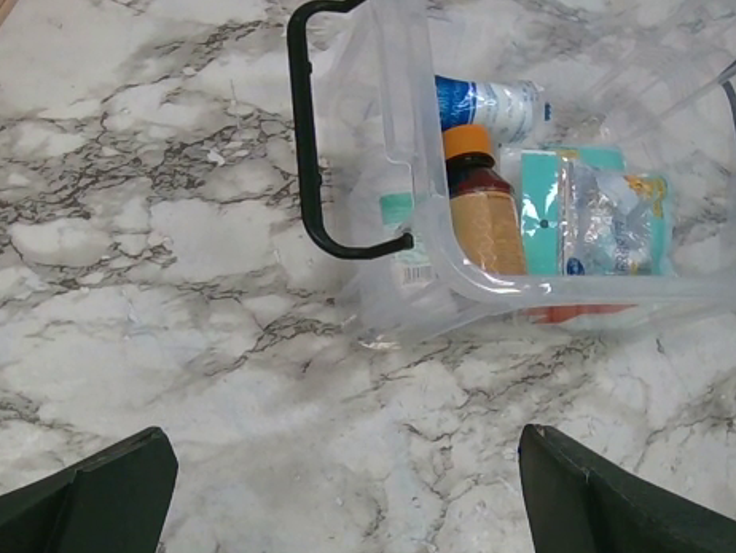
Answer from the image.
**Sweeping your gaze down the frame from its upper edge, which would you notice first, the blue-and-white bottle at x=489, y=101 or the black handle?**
the blue-and-white bottle

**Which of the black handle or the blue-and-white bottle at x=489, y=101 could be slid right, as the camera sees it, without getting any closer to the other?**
the blue-and-white bottle

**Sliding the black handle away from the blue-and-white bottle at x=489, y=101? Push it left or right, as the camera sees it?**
left

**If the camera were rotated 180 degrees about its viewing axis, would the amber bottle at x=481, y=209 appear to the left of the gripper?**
yes

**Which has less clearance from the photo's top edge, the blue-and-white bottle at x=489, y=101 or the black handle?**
the blue-and-white bottle

